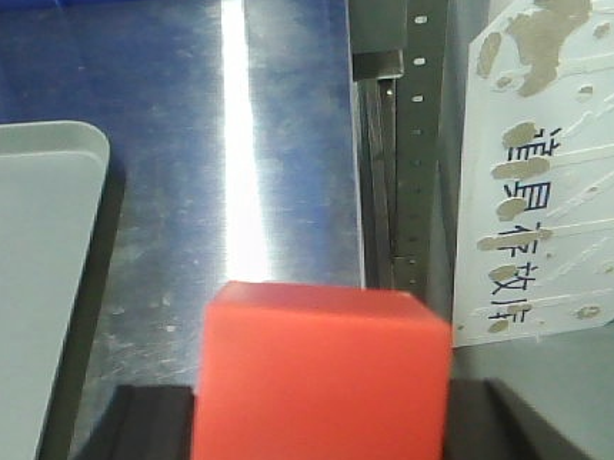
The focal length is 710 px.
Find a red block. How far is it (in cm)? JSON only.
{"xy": [321, 402], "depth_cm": 9.4}
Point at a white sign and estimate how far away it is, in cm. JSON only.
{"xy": [597, 76], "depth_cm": 79.7}
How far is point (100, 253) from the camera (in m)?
0.367
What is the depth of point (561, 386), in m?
1.109
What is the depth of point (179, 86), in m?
0.447
